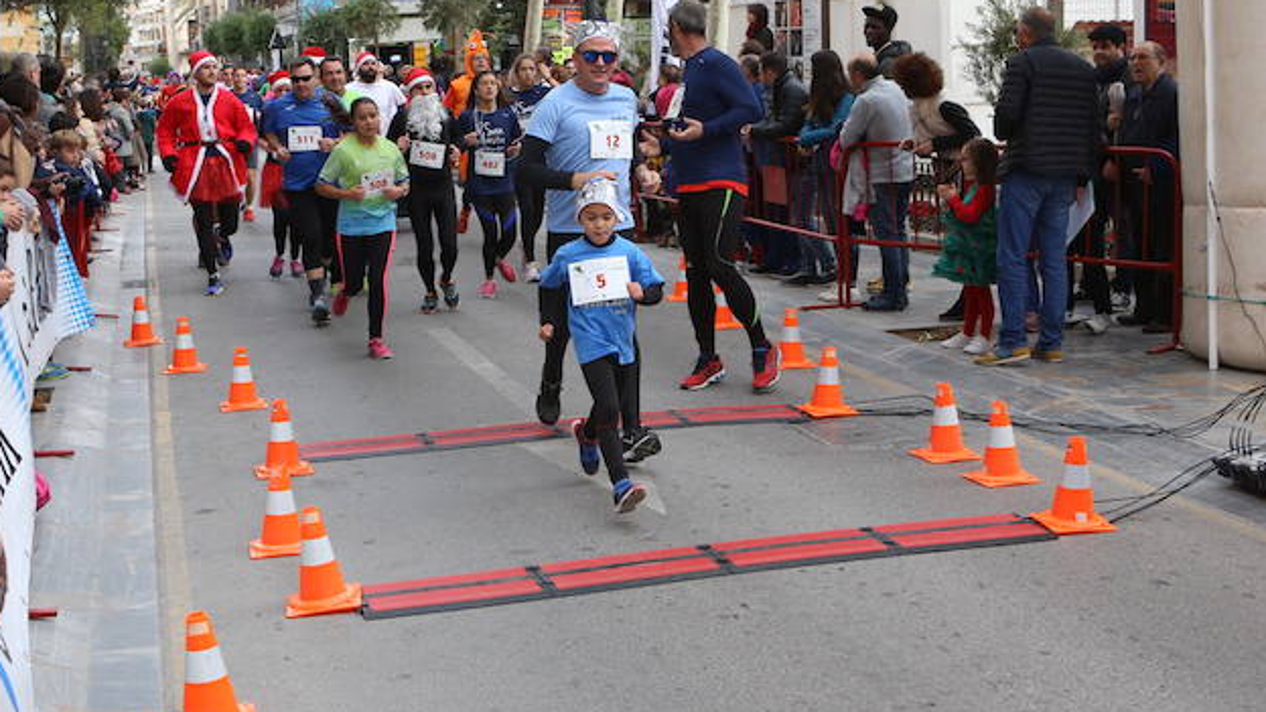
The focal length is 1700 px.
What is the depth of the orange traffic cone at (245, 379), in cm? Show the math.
Edges: (243, 346), (243, 412)
Physical span ≈ 38.0 cm
Span in the image = 412 - 346 = 66 px
Depth = focal length * physical span / span in the image = 1700 * 38.0 / 66 = 978.8 cm
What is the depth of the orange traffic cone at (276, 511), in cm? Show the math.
Edges: (284, 470), (259, 559)
Physical span ≈ 37.6 cm
Span in the image = sqrt((284 - 259)^2 + (559 - 470)^2) = 92 px
Depth = focal length * physical span / span in the image = 1700 * 37.6 / 92 = 694.8 cm
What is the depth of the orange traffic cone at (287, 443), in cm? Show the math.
Edges: (277, 397), (277, 473)
Physical span ≈ 35.1 cm
Span in the image = 473 - 397 = 76 px
Depth = focal length * physical span / span in the image = 1700 * 35.1 / 76 = 785.1 cm
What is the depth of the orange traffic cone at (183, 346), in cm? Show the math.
Edges: (181, 317), (186, 374)
Physical span ≈ 38.0 cm
Span in the image = sqrt((186 - 181)^2 + (374 - 317)^2) = 57 px
Depth = focal length * physical span / span in the image = 1700 * 38.0 / 57 = 1133.3 cm
